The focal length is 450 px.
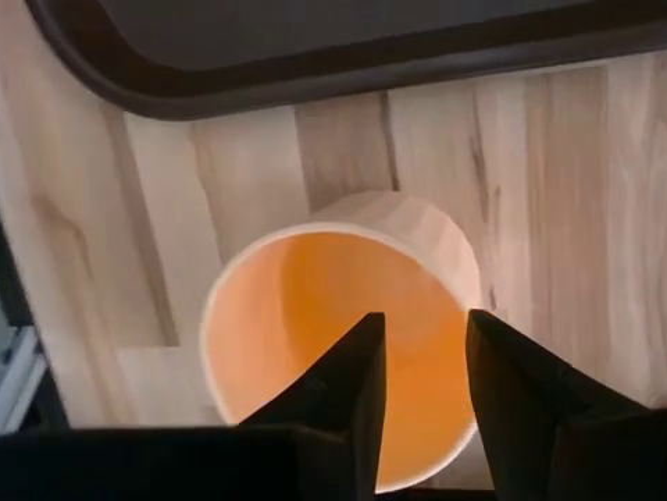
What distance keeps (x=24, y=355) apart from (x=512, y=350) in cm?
30.3

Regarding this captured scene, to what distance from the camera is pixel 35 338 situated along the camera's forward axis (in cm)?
29.1

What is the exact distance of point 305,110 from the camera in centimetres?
20.6

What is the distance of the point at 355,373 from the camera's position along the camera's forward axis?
73 millimetres

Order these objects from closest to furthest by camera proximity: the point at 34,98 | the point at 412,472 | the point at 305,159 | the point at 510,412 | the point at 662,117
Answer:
the point at 510,412, the point at 412,472, the point at 662,117, the point at 305,159, the point at 34,98

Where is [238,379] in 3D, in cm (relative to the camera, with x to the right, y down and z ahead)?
(-3.0, 4.1, 14.8)

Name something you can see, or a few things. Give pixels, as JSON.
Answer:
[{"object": "orange cup", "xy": [331, 334]}]

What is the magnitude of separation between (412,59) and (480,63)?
0.085ft

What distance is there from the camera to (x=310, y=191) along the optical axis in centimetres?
21.5

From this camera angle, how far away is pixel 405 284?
206 mm

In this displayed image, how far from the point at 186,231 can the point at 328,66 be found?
11.2 centimetres

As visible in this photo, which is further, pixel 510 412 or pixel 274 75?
pixel 274 75

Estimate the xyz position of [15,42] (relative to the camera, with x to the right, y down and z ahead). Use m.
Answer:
(-0.158, -0.104, 0.242)

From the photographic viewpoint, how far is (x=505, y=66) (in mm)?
160

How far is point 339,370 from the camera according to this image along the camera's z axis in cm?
7.4

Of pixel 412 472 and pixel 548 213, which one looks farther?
pixel 548 213

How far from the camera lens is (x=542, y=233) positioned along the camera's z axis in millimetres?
187

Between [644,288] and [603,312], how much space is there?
19 millimetres
